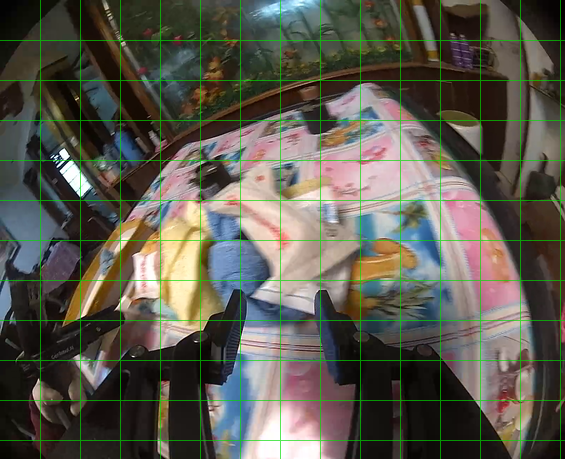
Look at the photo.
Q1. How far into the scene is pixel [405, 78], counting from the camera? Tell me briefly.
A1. Somewhere near 32.8 inches.

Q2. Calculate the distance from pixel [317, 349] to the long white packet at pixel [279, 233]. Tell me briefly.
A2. ~3.8 inches

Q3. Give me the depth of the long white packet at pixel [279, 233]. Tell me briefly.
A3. About 6.6 inches from the camera.

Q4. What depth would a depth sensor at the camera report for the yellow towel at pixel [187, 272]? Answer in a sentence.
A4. I'd estimate 7.1 inches.

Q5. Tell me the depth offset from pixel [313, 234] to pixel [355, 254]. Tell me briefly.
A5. Around 1.3 inches deeper.

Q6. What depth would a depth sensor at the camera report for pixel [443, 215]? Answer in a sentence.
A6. It's about 6.4 inches away.

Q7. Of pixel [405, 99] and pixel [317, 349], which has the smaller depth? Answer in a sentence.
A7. Pixel [317, 349] is the nearer one.

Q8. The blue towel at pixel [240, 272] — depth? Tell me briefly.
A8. Depth: 6.7 inches.

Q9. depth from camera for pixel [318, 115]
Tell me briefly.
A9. Somewhere near 14.4 inches.

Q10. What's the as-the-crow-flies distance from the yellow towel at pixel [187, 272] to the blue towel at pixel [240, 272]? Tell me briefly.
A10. Around 2.0 inches, point to point.

